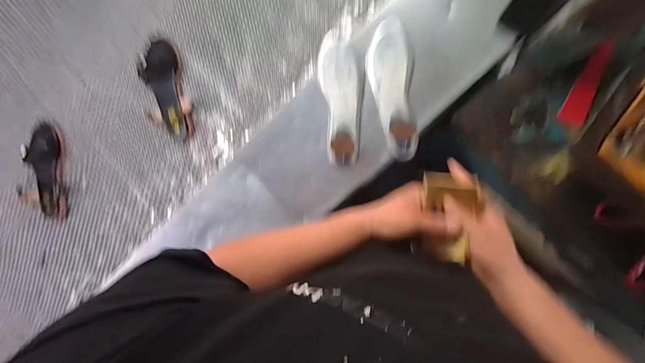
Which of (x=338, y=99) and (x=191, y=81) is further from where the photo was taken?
(x=191, y=81)

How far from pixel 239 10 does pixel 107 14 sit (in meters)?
0.34

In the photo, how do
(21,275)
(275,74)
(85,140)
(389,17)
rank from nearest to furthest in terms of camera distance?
(389,17) → (275,74) → (85,140) → (21,275)

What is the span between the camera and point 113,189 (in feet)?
2.56

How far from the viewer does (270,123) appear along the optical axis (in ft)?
2.25

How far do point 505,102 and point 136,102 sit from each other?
0.84 meters

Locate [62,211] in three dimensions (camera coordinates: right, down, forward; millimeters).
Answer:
(-688, 80, 802)

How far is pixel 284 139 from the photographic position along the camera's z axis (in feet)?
2.18

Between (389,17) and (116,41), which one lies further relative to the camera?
(116,41)

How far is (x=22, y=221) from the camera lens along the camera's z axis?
2.737 feet

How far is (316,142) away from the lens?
0.65 meters

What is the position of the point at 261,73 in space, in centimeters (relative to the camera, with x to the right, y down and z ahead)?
(-14.0, -24.8, 69.1)

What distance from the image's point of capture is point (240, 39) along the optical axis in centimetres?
69.4

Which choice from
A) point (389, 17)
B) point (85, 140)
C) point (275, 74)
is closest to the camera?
point (389, 17)

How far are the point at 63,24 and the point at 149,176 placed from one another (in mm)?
423

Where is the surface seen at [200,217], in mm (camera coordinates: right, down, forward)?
(-286, 85, 710)

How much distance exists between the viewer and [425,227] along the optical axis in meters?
0.41

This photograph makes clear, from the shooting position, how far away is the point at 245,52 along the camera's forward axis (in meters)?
0.69

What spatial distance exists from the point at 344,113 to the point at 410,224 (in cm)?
30.6

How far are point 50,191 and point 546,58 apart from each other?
3.775 feet

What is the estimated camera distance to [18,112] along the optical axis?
879 mm

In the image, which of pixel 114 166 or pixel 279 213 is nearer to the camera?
pixel 279 213

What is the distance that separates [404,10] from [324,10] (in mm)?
174
